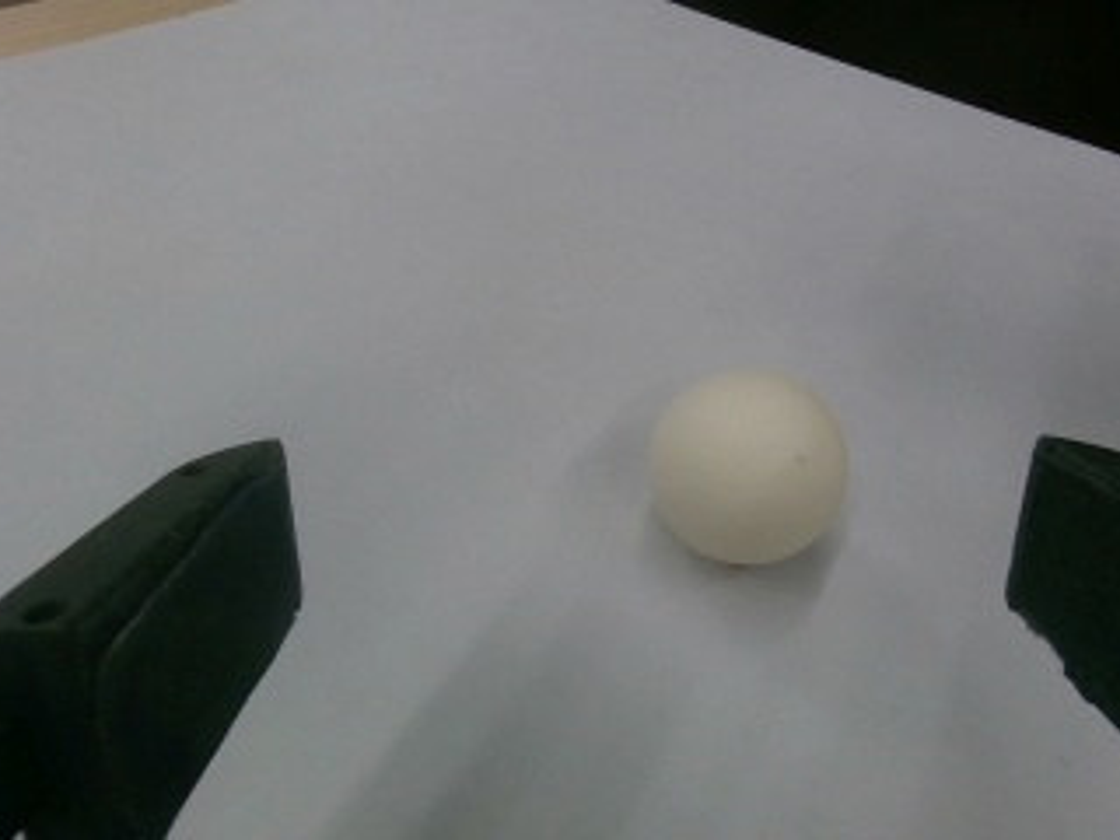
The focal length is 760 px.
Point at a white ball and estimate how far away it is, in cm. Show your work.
Location: (747, 446)
Edges: (652, 467), (845, 467)
Apparent size = 845 - 652 = 193 px
True size ≈ 3.7 cm
Distance = focal length × true size / apparent size = 760 × 3.7 / 193 = 14.6 cm
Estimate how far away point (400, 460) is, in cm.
17.7
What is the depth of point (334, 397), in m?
0.187
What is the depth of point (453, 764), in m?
0.133
